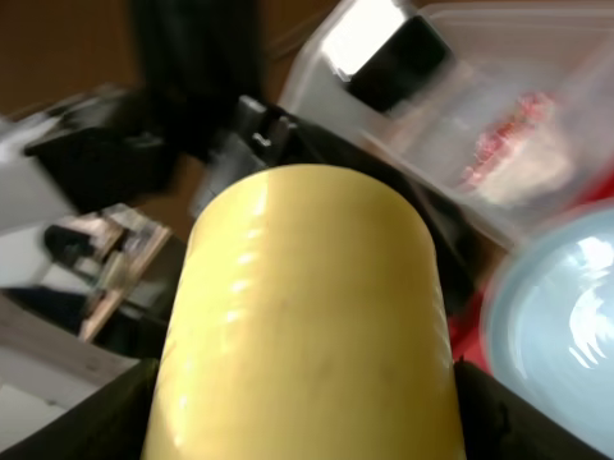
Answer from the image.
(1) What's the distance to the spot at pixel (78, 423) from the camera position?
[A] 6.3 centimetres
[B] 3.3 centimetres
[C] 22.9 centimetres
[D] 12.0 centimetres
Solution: A
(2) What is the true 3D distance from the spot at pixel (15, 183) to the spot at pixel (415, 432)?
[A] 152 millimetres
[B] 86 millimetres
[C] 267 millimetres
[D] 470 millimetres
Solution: C
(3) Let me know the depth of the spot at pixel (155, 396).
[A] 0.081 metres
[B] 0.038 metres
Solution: A
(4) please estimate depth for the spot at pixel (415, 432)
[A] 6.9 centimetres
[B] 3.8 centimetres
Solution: A
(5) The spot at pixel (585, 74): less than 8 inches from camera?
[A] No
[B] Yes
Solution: A
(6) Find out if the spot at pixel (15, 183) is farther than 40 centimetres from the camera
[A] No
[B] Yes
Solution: A
